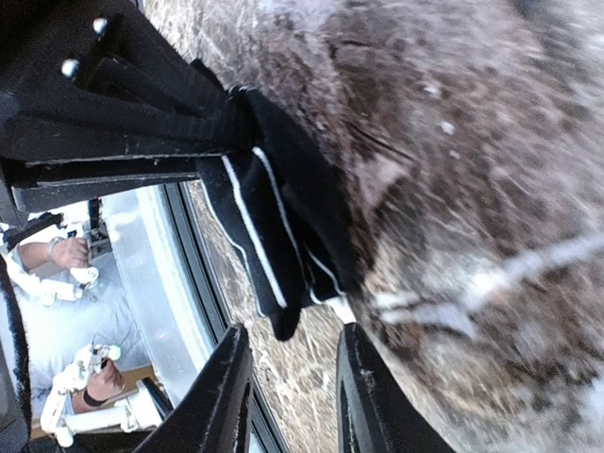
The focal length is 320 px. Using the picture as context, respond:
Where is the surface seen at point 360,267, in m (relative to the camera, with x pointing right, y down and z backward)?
(0.020, 0.012, -0.093)

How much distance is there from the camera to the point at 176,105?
9.6 centimetres

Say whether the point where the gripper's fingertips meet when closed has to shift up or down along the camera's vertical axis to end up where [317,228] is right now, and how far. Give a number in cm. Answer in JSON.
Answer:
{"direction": "up", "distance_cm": 2.9}

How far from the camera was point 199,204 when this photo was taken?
0.175m

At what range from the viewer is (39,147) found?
5.7 centimetres

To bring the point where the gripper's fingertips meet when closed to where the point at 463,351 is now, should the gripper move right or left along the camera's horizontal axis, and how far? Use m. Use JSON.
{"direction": "right", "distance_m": 0.042}

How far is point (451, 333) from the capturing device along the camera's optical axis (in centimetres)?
7.2

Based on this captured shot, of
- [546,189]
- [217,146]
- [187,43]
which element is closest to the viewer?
[546,189]

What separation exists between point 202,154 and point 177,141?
0.010 meters

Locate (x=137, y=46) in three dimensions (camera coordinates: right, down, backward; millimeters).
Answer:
(-49, -57, -83)

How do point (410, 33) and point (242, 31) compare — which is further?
point (242, 31)

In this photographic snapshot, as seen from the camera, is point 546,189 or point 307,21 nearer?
point 546,189

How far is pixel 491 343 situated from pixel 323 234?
5.9 centimetres

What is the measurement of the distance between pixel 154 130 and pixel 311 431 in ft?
0.495

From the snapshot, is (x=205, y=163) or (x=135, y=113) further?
(x=205, y=163)

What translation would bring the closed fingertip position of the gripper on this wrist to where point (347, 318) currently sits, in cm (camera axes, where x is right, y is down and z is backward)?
(1.7, 0.0, -2.2)

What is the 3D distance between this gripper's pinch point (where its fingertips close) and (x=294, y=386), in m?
0.077

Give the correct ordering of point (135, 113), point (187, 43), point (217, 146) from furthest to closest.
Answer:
1. point (187, 43)
2. point (217, 146)
3. point (135, 113)

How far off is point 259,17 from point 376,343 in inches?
4.65

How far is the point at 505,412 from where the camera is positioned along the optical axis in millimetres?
62

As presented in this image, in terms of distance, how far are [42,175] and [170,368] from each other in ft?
1.341

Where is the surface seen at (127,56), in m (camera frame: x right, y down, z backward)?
(-0.053, -0.055, -0.084)

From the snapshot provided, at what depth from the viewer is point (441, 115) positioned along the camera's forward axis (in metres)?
0.062

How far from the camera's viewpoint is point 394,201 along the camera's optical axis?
0.257ft

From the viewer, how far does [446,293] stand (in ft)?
0.235

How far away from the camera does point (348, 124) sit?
0.083 m

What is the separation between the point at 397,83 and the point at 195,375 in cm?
30.4
